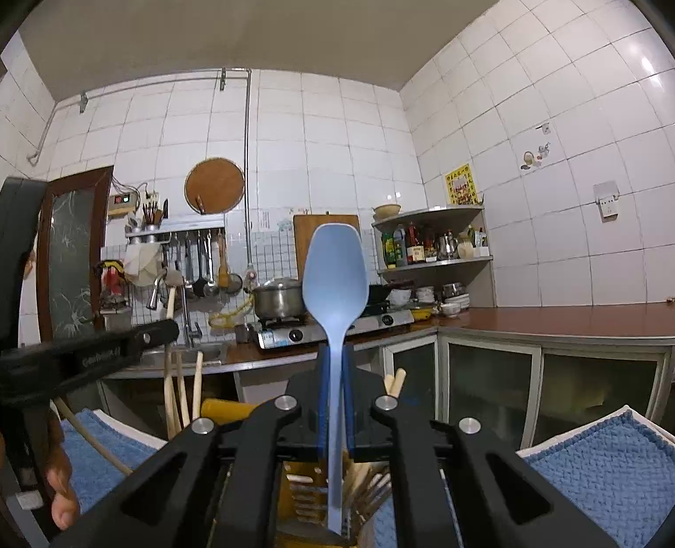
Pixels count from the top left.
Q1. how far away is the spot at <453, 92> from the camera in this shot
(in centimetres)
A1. 152

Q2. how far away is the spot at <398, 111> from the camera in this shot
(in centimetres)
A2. 205

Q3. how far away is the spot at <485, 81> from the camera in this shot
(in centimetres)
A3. 124

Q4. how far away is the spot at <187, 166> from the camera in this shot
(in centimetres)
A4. 137

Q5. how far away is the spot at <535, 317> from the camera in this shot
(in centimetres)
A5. 97

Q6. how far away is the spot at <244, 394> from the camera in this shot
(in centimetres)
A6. 89

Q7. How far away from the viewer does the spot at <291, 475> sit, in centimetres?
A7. 15

